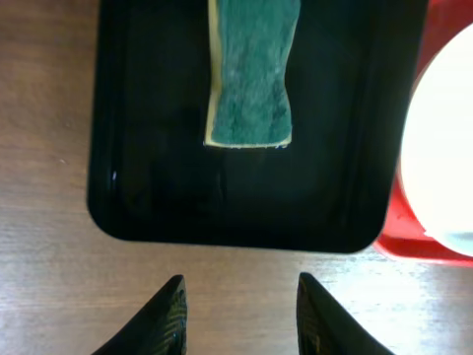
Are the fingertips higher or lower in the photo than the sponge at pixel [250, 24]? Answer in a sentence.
In the photo, the fingertips appear lower than the sponge at pixel [250, 24].
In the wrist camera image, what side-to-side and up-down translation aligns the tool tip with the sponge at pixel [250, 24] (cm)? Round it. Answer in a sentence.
Aligning the claw with the sponge at pixel [250, 24] in the gripper frame takes 0 cm right and 7 cm up.
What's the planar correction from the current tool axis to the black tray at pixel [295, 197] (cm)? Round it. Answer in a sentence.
To line the gripper up with the black tray at pixel [295, 197] in its own frame, it should move 4 cm right and 5 cm down.
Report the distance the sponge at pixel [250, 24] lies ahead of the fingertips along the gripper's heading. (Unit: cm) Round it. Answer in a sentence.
For the fingertips to be even with the sponge at pixel [250, 24], the arm must advance 14 cm.
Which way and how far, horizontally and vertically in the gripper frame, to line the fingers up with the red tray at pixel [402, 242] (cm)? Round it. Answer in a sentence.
To center the red tray at pixel [402, 242] on the tool axis, the gripper moves 13 cm right and 9 cm down.
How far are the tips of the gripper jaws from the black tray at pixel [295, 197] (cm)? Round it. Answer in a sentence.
The gap between the jaw tips and the black tray at pixel [295, 197] is about 15 cm.
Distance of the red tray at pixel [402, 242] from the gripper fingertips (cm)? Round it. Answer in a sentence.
The distance from the fingertips to the red tray at pixel [402, 242] is 21 cm.
